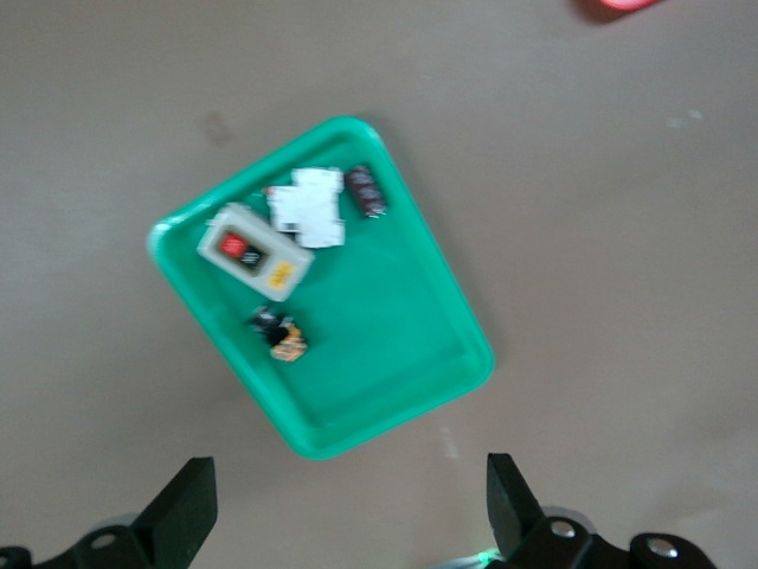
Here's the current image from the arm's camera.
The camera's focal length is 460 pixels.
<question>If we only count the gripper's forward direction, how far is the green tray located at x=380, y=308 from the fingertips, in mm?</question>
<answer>Still 359 millimeters.</answer>
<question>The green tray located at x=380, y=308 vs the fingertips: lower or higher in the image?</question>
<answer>In the image, the green tray located at x=380, y=308 appears higher than the fingertips.</answer>
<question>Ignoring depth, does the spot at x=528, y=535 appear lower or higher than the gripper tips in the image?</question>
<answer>The spot at x=528, y=535 is lower in the image.</answer>
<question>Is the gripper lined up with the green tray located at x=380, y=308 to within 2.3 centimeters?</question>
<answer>yes</answer>
